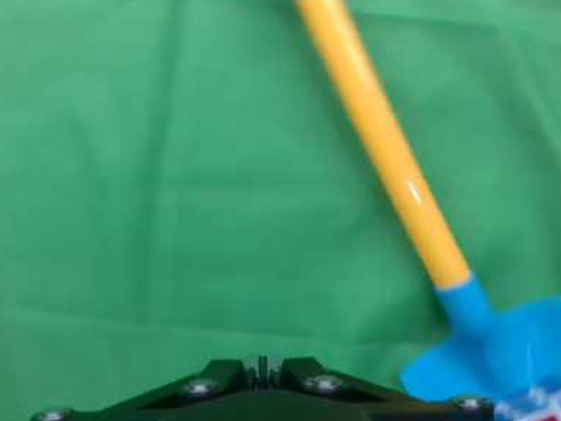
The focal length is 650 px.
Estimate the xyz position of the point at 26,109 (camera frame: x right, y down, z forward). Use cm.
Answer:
(-13.6, -5.4, 34.9)

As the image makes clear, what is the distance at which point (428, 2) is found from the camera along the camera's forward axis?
344 mm

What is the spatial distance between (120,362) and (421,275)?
17.1 centimetres

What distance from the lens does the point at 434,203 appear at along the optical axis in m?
0.335

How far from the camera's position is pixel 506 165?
0.353m

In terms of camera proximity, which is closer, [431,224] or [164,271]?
[431,224]

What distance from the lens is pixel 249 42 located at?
1.136ft

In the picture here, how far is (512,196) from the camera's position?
35.4 centimetres

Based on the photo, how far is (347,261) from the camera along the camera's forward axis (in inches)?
14.04

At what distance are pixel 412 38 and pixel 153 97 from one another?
0.466 ft

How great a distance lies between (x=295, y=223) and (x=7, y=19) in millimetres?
188

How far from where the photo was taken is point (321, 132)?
351 mm

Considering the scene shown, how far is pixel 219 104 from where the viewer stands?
349mm

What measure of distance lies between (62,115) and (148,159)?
0.051m

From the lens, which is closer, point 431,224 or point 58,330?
point 431,224

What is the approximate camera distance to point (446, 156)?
35.2 cm

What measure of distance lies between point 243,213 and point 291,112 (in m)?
0.061

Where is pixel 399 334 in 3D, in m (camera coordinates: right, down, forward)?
(0.065, 0.068, 0.360)

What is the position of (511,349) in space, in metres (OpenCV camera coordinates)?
(0.119, 0.072, 0.344)

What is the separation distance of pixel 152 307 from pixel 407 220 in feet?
0.475
